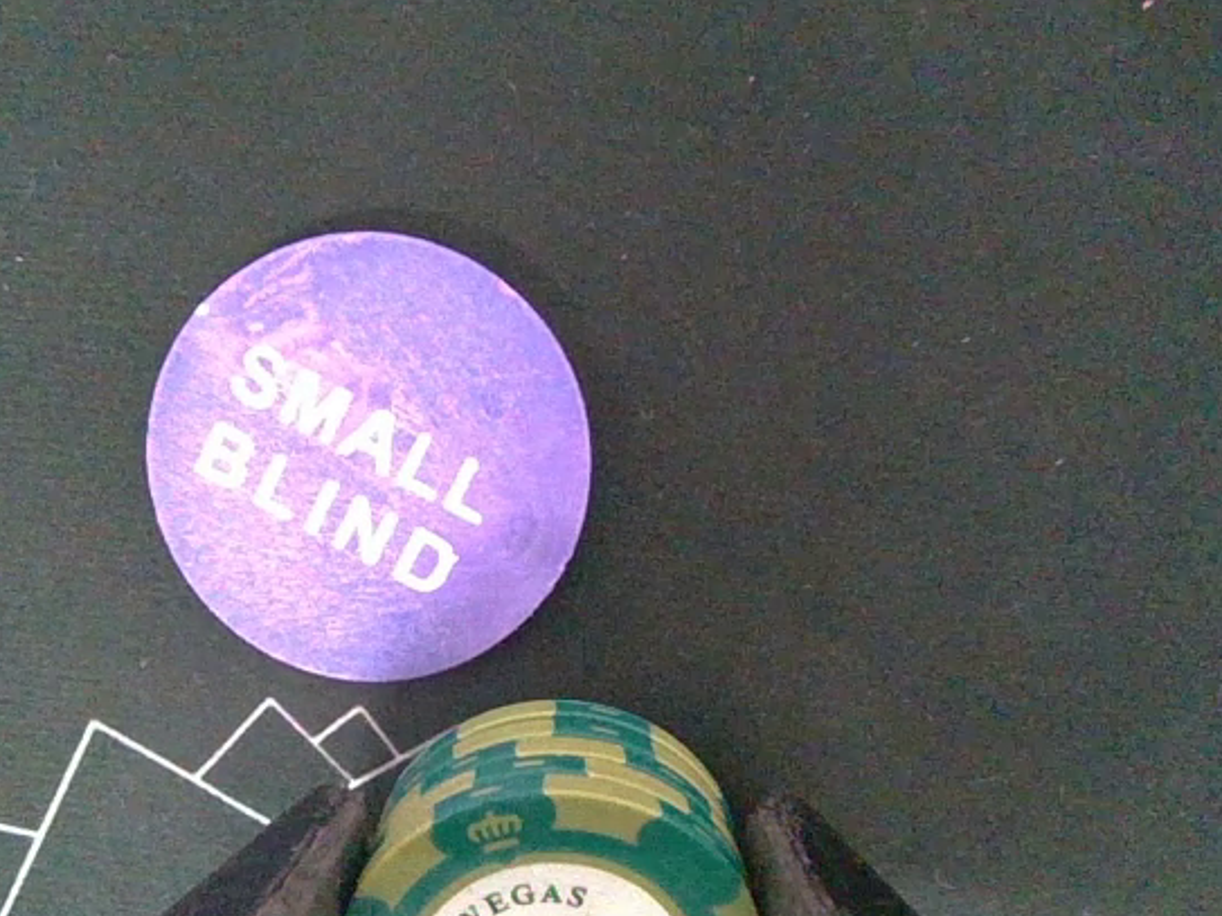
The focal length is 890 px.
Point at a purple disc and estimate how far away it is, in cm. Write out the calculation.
Position in the image: (367, 446)
Opposite edges: (367, 232), (367, 680)
Apparent size = 680 - 232 = 448 px
Actual size: about 4.8 cm
Depth = focal length * actual size / apparent size = 890 * 4.8 / 448 = 9.5 cm
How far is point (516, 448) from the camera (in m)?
0.09
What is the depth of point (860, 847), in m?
0.10
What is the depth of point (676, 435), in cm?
9.4
